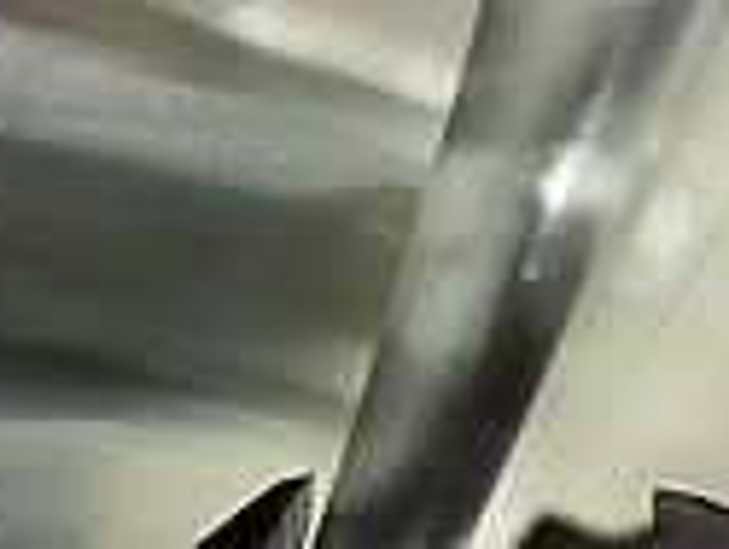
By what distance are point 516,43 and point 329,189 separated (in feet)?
0.498

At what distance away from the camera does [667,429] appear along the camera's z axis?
756 millimetres

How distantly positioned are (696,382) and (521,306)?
784 mm

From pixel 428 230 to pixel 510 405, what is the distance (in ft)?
0.143

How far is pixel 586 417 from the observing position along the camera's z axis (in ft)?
2.660

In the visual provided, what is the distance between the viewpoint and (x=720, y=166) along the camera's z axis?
685mm

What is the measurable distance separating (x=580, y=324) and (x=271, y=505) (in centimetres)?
75.2

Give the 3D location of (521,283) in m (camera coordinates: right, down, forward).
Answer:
(0.032, 0.002, 0.104)

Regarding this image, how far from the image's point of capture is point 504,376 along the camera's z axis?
4.44 inches

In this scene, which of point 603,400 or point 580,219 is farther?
point 603,400

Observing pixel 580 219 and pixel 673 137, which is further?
pixel 673 137

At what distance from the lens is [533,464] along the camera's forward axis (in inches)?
33.57

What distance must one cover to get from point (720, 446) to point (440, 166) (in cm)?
84.0

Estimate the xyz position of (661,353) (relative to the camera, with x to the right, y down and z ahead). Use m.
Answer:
(0.439, 0.117, 0.750)

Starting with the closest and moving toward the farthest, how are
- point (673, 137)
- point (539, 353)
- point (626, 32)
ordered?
point (626, 32) → point (539, 353) → point (673, 137)

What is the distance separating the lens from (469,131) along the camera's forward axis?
0.105 metres

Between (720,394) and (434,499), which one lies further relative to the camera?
(720,394)

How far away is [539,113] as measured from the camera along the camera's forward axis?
0.096 metres

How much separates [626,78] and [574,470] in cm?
87.0

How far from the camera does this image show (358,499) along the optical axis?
0.129 meters

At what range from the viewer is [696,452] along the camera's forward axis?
2.442 ft

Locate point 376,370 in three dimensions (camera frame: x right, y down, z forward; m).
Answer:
(0.003, 0.023, 0.127)

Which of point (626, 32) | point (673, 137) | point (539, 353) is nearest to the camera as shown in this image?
point (626, 32)
